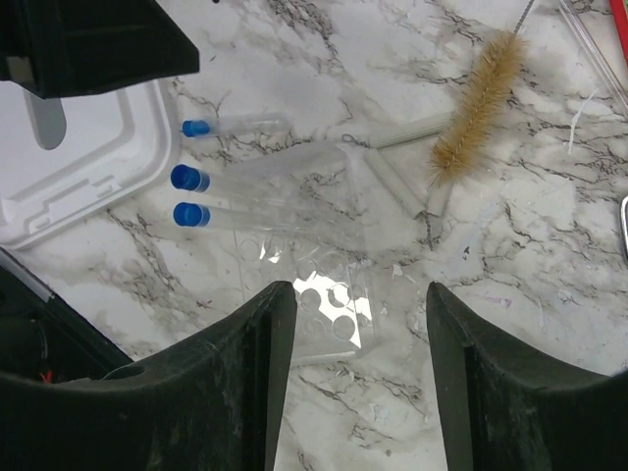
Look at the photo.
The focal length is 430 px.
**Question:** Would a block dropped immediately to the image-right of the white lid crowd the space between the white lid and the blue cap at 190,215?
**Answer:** yes

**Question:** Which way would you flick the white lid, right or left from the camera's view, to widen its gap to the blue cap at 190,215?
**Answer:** left

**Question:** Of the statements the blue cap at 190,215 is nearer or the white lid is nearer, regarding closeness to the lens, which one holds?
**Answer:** the blue cap is nearer

